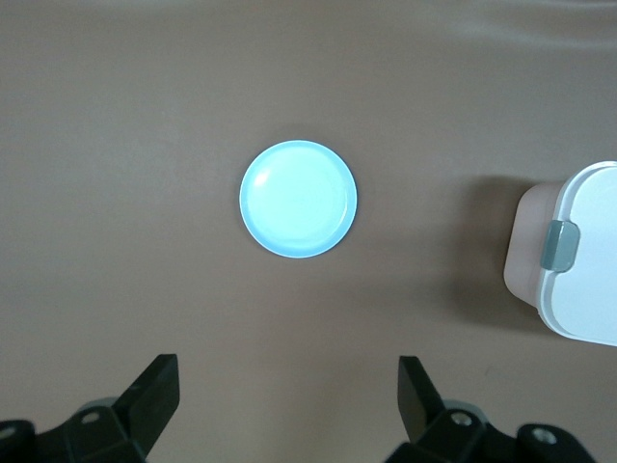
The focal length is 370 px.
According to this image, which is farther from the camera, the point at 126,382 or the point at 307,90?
the point at 126,382

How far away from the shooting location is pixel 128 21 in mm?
572

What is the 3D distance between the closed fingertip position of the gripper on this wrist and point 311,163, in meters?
0.469

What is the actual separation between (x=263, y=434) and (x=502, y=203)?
575 millimetres

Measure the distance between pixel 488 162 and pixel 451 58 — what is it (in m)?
0.179

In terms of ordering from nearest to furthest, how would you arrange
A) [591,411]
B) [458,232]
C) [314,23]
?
1. [314,23]
2. [458,232]
3. [591,411]

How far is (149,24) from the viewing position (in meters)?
0.574

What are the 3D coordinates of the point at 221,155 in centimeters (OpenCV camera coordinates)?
(-14.5, -12.8, 59.9)

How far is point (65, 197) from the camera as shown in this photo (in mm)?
596

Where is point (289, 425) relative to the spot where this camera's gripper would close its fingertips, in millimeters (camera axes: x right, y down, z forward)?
(-28, 272, 489)

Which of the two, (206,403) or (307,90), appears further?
(206,403)

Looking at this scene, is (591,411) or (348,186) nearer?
(348,186)

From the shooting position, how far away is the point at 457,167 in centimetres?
61.8

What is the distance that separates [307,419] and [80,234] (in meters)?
0.493

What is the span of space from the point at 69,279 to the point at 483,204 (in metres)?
0.699

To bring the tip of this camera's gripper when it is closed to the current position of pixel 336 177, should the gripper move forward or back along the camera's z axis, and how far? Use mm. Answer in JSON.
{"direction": "forward", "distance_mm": 437}

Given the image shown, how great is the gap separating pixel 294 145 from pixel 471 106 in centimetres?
29.8

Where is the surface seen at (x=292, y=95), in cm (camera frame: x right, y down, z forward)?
(-3.0, -22.4, 59.5)

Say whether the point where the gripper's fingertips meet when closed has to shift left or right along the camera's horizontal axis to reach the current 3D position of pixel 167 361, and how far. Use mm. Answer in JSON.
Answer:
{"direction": "left", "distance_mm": 46}

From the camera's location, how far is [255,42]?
584 millimetres

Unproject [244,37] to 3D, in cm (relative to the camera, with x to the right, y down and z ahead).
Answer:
(-10.5, -31.1, 58.2)

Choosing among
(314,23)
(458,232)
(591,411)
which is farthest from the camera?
(591,411)

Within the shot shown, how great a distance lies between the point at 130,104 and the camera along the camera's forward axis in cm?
58.5

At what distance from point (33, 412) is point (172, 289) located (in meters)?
0.321

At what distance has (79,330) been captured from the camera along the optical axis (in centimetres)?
62.0

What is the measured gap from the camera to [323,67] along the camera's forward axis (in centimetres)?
59.2

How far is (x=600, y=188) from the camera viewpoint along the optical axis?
472 mm
